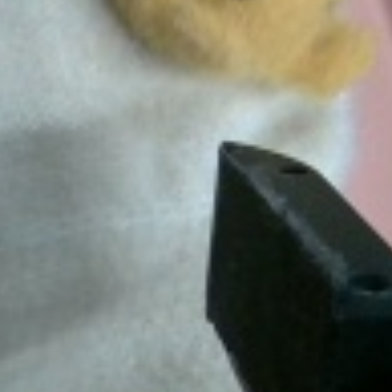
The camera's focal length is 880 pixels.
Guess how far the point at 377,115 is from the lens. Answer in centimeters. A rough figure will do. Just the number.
20
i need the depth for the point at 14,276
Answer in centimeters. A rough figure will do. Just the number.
11
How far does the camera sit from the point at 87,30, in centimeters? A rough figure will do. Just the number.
12
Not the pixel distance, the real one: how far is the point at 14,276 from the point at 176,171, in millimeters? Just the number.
27
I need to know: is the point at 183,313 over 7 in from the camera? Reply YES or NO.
NO
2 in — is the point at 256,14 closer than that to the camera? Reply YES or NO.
NO
